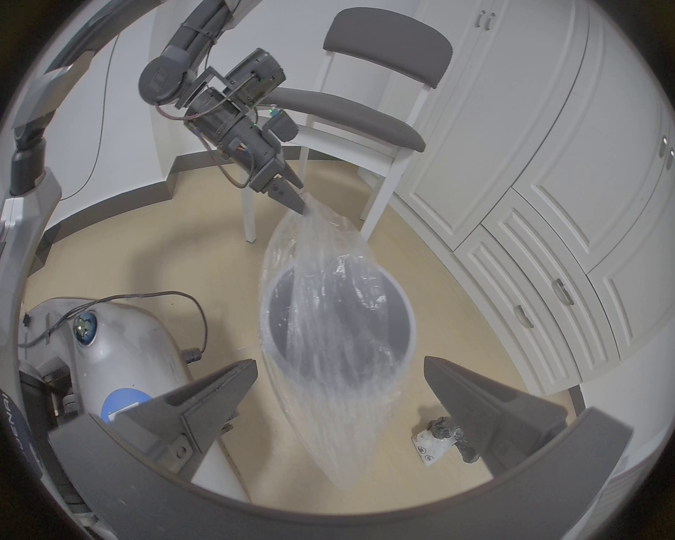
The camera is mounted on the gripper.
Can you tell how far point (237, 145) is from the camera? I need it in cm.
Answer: 18 cm
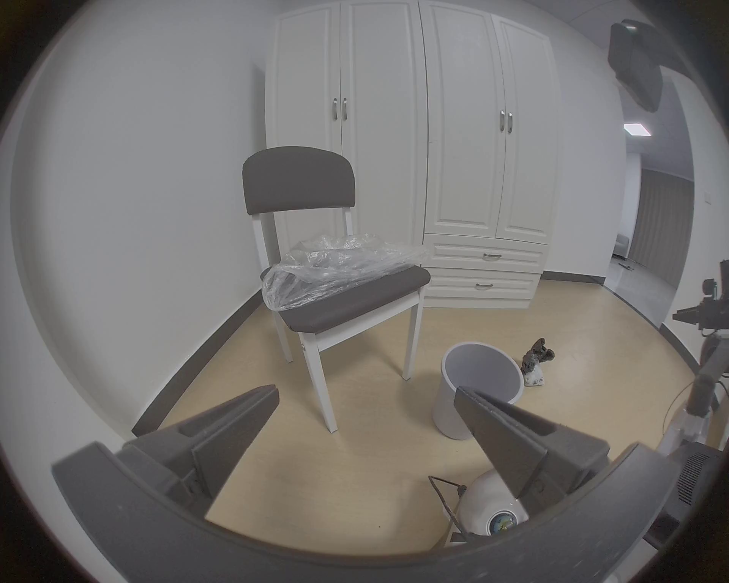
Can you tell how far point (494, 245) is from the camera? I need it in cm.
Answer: 92 cm
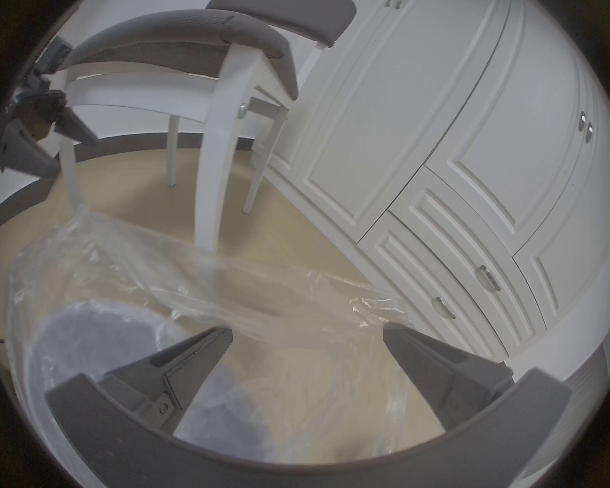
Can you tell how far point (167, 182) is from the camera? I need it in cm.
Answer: 48 cm
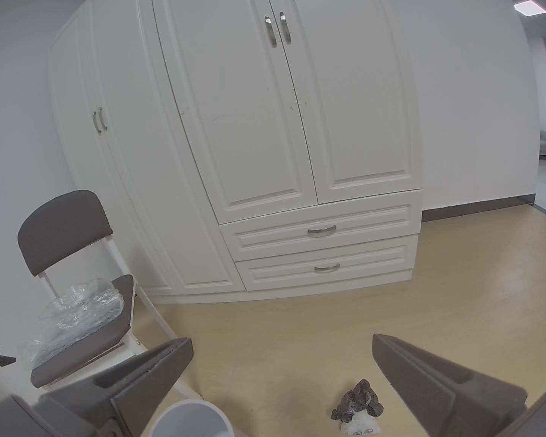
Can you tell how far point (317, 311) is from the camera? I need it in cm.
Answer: 78 cm
